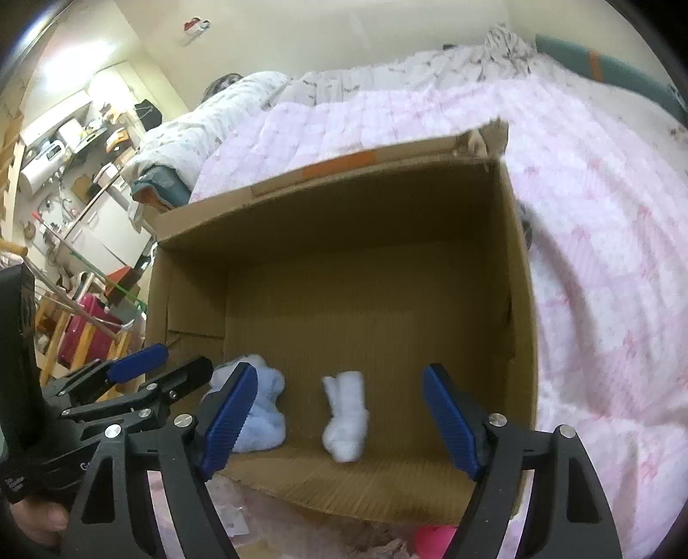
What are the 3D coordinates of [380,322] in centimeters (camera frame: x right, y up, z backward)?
(3.2, -2.1, -21.5)

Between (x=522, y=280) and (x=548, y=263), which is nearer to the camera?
(x=522, y=280)

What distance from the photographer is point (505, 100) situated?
0.410 metres

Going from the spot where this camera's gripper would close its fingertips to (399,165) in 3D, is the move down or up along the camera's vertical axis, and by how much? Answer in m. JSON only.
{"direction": "up", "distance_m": 0.105}

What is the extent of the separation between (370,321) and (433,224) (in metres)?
0.094

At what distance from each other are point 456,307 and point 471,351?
3.7cm

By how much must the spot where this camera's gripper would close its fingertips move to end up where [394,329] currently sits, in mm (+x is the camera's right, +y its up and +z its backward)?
(41, 11, -80)

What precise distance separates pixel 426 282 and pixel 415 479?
0.148 metres

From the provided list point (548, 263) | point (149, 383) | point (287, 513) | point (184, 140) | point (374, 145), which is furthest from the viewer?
point (184, 140)

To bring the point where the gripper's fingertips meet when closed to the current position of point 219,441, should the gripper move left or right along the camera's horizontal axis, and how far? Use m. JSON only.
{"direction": "left", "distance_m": 0.040}

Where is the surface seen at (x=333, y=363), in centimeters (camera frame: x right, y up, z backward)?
(-0.8, -5.7, -22.3)

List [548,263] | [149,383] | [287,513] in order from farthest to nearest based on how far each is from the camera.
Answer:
[548,263] > [287,513] > [149,383]

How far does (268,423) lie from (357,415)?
0.228 feet

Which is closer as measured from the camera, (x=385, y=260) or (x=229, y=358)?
(x=385, y=260)

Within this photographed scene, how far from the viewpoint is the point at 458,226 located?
0.177 meters

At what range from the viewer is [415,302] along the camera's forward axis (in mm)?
207

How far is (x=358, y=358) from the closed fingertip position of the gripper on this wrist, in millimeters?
88

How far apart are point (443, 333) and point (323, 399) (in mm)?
115

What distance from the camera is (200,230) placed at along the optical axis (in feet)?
0.607

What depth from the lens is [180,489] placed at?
43 millimetres

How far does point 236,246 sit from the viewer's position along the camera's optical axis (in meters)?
0.222

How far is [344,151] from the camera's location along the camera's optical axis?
0.466 m

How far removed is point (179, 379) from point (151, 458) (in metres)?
0.080

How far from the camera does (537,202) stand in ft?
0.764

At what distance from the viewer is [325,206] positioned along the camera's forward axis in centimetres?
16.0

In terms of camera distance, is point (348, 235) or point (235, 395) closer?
point (235, 395)

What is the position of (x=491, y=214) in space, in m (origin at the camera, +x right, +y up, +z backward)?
(0.092, 0.051, -0.139)
